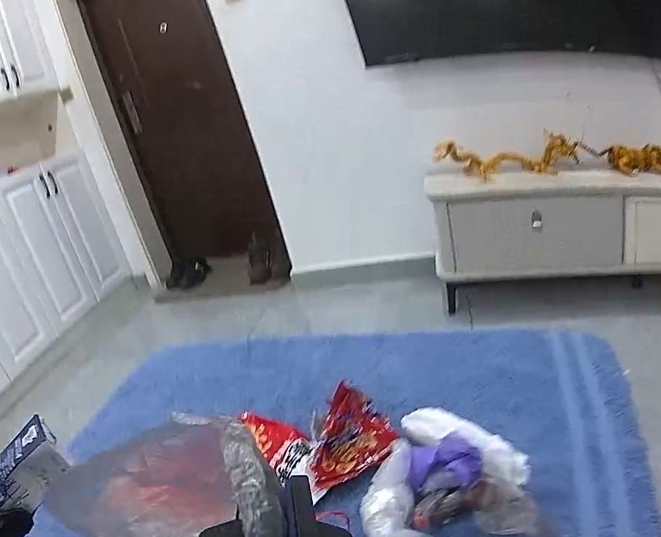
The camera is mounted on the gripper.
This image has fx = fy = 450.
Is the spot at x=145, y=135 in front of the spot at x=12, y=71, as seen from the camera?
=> no
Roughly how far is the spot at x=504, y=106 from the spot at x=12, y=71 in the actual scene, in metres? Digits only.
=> 2.21
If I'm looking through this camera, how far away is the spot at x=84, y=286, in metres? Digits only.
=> 2.09
